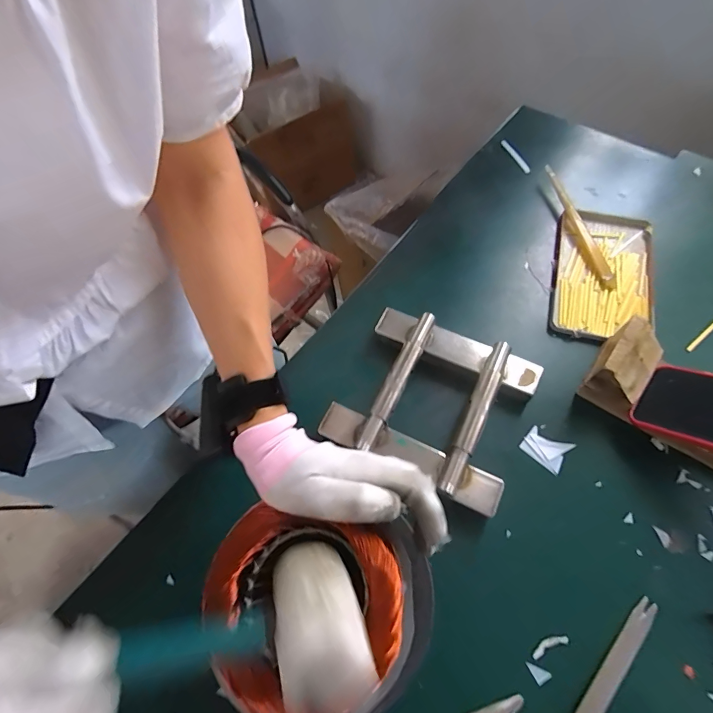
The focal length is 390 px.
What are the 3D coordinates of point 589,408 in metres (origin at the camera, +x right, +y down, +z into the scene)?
(0.265, 0.060, 0.448)

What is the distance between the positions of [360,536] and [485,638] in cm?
20.2

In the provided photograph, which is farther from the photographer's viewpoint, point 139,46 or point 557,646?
point 557,646

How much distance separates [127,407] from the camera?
36.1 centimetres

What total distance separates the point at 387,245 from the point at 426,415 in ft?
1.93

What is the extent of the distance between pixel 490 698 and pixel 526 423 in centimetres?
25.6

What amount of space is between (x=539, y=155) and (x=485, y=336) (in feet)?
1.09

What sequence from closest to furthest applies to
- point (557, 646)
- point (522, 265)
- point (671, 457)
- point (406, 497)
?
point (406, 497) < point (557, 646) < point (671, 457) < point (522, 265)

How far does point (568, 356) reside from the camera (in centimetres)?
48.1

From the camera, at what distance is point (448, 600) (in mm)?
382

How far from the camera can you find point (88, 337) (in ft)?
0.93

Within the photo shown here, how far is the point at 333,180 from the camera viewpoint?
1.36 meters

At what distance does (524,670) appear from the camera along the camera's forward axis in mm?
347

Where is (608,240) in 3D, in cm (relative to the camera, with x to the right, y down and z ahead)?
(34.7, -16.0, 54.3)

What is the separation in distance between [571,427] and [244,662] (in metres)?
0.39

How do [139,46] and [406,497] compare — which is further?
[406,497]

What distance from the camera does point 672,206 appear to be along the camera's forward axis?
0.59 meters

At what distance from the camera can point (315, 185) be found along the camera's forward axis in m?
1.35

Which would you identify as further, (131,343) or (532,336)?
(532,336)

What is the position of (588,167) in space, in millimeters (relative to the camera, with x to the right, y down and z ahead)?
(363, -295, 615)

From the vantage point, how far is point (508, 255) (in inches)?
21.50

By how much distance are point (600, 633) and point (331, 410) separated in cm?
32.3

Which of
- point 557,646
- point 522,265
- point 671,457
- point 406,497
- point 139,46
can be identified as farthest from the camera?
point 522,265
